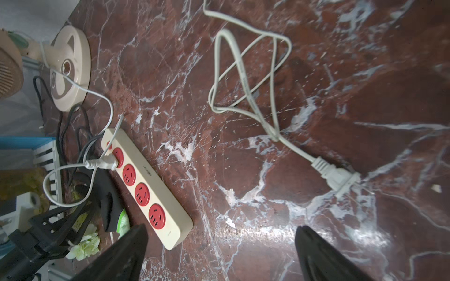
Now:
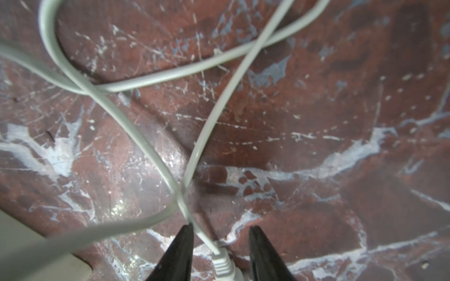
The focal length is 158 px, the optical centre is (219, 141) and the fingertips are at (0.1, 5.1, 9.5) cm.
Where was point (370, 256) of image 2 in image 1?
[370, 185]
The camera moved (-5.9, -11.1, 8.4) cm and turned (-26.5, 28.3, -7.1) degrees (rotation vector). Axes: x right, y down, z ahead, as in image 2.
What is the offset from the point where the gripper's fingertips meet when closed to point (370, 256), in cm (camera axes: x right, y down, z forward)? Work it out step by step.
Match in image 1: (370, 185)
Lens distortion: small
Without the rotation = (370, 185) rotated by (26.5, -28.3, 7.1) degrees = (259, 117)
Parallax in y = 117 - 256 = -139 px
Pixels from centre = 117 - 141 = -24 px
Depth = (focal length * move down - pixels from centre * move ahead) / parallax = (158 * (-11.1) - (-24) * 8.4) / (-139) = (-1753.8 - (-201.6)) / (-139) = -1552.2 / (-139) = 11.2 cm
Right of the camera ~ 10.7 cm
Down from the camera ~ 7.6 cm
From the fingertips = (right, down, depth) - fingertips = (10.7, 7.6, 11.2) - (0.1, 5.1, 9.5) = (10.6, 2.5, 1.7) cm
Would closing now pinch that exact spot? no
